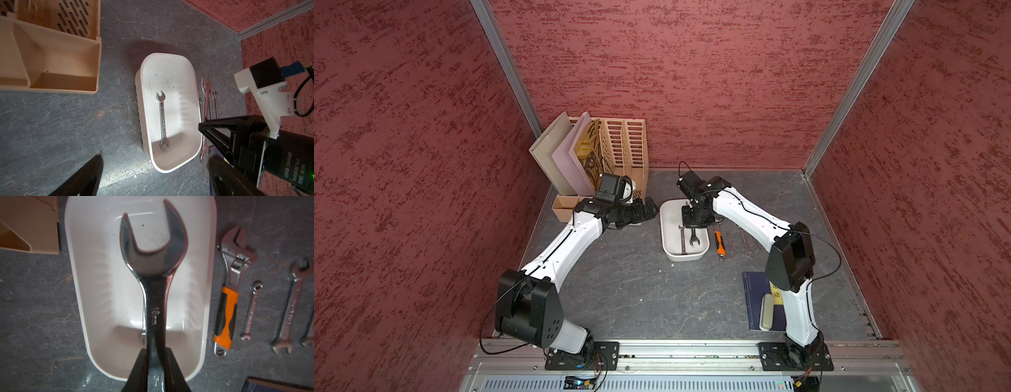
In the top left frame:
**Question:** How far past the fingertips, in the pointing direction, is the white storage box near (191, 94)?
**Answer:** About 22.1cm.

**Question:** teleop check: sideways distance from claw to the smaller wrench near (163, 118)?
**Answer:** 2.1cm right.

**Question:** What forward distance along the gripper's axis separates the fingertips from the tan slatted file rack near (50, 59)?
**Answer:** About 13.8cm.

**Question:** lateral offset of the white storage box near (191, 94) from the end effector's fingertips.
**Answer:** 10.4cm right.

